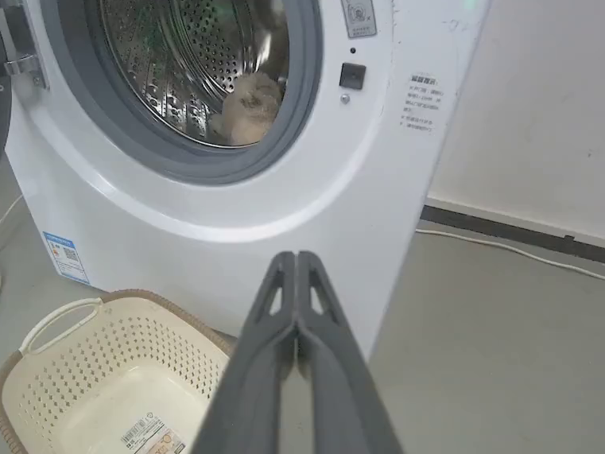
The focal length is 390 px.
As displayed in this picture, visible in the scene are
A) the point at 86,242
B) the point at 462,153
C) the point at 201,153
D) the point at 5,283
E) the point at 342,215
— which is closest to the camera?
the point at 342,215

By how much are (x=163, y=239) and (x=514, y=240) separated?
84.3cm

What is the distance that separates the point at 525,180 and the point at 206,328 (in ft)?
2.561

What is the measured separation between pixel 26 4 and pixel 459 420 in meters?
0.831

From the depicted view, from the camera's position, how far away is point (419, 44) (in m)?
0.326

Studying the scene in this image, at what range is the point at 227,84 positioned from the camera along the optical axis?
81.9 centimetres

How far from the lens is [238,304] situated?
59.9cm

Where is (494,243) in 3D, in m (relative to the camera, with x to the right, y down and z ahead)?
(0.473, 0.042, 0.976)

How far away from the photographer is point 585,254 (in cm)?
94.2

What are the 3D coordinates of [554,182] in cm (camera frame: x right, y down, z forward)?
(56.0, -9.9, 88.3)

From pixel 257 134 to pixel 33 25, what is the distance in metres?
0.315

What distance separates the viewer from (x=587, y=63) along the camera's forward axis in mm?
746

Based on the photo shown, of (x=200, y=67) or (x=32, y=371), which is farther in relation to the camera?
(x=200, y=67)

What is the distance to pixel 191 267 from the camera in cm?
58.7

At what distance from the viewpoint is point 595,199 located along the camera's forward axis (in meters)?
0.875

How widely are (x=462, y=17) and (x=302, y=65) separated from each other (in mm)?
145

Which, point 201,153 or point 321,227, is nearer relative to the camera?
point 321,227

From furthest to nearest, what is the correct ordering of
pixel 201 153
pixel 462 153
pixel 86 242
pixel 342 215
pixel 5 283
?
pixel 462 153
pixel 5 283
pixel 86 242
pixel 201 153
pixel 342 215

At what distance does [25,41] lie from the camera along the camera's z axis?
0.459m

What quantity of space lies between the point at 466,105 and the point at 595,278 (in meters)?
0.510

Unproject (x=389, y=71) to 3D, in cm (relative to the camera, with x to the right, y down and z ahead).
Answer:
(7.7, -13.8, 35.4)

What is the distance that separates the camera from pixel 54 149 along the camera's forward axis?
53.8cm
